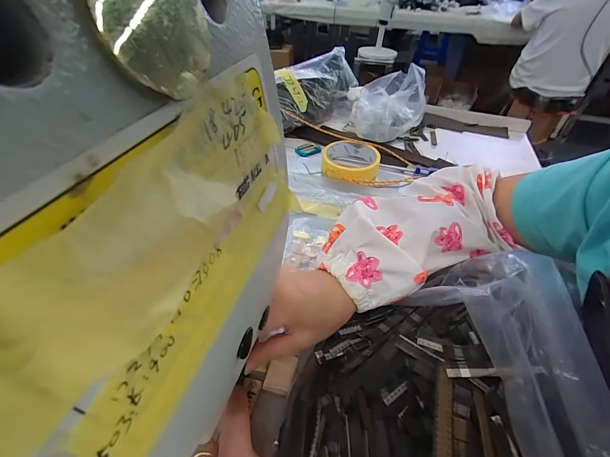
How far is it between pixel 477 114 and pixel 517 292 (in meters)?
0.560

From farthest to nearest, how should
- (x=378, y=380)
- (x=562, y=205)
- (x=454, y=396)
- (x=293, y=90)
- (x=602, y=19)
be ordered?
1. (x=602, y=19)
2. (x=293, y=90)
3. (x=562, y=205)
4. (x=378, y=380)
5. (x=454, y=396)

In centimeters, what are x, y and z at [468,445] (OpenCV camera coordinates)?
(9.1, 12.1, 16.3)

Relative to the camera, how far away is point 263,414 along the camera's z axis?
0.218 m

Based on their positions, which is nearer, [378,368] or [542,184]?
[378,368]

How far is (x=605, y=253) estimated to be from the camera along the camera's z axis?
19.8 centimetres

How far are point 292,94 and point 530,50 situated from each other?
226.3 centimetres

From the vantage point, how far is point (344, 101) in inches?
24.79

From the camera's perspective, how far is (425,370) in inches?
7.63

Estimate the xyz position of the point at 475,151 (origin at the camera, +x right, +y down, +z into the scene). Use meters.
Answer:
(0.339, -0.153, 0.577)

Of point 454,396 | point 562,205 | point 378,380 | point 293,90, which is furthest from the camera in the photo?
point 293,90

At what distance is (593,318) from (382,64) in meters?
2.569

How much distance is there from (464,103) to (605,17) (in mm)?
860

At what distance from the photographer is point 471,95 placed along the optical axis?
239.9 cm

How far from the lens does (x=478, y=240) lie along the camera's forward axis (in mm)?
250

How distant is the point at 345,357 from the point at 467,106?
9.269 feet

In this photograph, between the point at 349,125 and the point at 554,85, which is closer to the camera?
the point at 349,125

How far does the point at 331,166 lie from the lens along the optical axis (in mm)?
432

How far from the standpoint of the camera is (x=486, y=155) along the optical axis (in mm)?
568

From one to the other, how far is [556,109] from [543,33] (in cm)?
48.9

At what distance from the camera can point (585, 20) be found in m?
1.695

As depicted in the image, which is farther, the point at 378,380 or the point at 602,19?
the point at 602,19

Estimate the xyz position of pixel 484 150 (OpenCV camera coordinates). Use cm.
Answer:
(35.8, -15.6, 57.7)
